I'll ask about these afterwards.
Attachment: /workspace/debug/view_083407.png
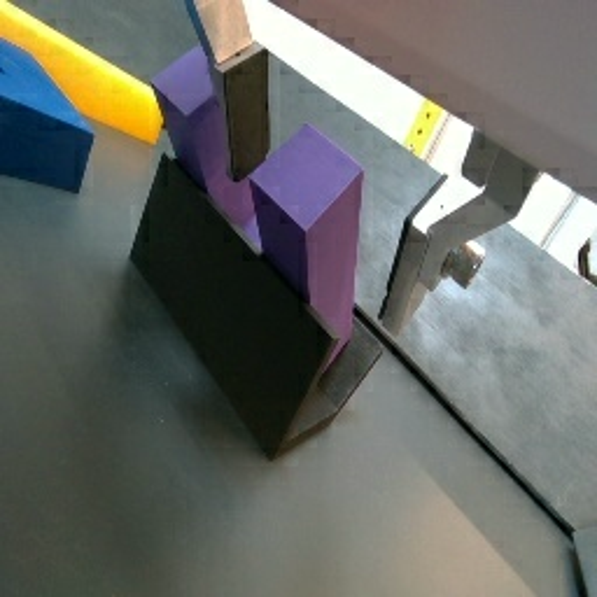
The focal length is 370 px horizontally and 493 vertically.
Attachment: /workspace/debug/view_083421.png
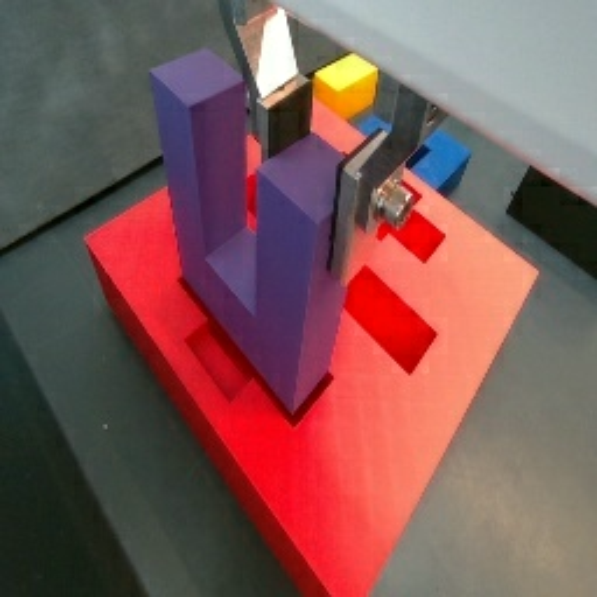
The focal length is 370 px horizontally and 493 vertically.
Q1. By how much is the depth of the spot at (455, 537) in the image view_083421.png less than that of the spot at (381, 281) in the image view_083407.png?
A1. 0.168 metres

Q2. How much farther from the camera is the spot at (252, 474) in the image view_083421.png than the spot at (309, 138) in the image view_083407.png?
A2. 0.040 metres

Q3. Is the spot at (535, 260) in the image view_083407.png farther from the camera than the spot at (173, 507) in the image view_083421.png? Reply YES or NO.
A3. YES

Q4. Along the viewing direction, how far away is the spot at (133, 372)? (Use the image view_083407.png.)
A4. 0.143 metres

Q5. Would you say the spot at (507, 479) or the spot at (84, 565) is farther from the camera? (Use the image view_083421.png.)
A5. The spot at (507, 479)

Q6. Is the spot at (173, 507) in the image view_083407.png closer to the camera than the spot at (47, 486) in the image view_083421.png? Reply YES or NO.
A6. YES

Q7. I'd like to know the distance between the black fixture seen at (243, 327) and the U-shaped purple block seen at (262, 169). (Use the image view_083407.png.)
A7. 0.053 metres

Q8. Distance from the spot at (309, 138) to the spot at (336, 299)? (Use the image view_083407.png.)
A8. 0.056 metres

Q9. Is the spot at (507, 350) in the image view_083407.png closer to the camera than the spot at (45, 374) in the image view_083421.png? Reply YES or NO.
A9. NO

